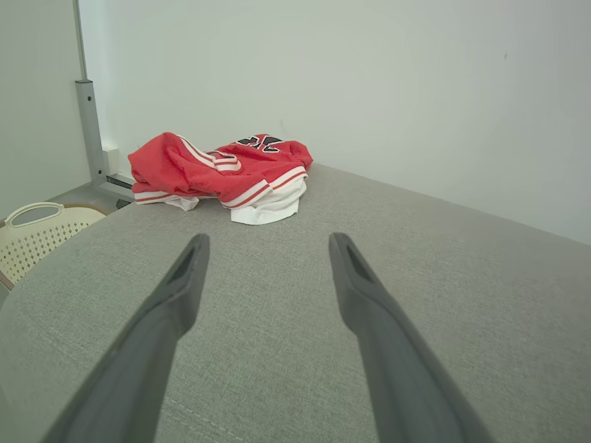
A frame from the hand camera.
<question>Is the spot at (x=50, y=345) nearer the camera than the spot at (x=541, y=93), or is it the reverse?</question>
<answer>spot at (x=50, y=345)</answer>
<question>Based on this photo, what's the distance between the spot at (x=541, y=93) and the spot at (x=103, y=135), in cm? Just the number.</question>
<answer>116.1</answer>
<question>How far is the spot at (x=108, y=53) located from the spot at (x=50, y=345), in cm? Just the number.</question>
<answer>92.4</answer>
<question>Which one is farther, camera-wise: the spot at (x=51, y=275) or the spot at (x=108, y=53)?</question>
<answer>spot at (x=108, y=53)</answer>
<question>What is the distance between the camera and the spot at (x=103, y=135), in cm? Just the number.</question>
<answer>93.7</answer>
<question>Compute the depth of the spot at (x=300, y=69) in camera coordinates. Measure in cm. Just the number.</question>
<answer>68.8</answer>
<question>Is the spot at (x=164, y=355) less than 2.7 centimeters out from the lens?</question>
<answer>No</answer>
